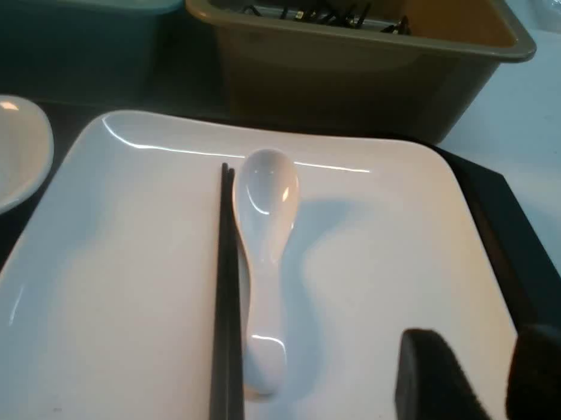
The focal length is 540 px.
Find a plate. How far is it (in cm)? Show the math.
Location: (124, 269)
Opposite edges: (2, 271), (492, 271)
Size in the image = 492 - 2 = 490 px
Physical size: about 24.7 cm
Depth = focal length * physical size / size in the image = 540 * 24.7 / 490 = 27.2 cm
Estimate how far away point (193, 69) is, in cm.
38.9
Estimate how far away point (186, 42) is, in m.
0.379
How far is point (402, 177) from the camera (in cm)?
35.5
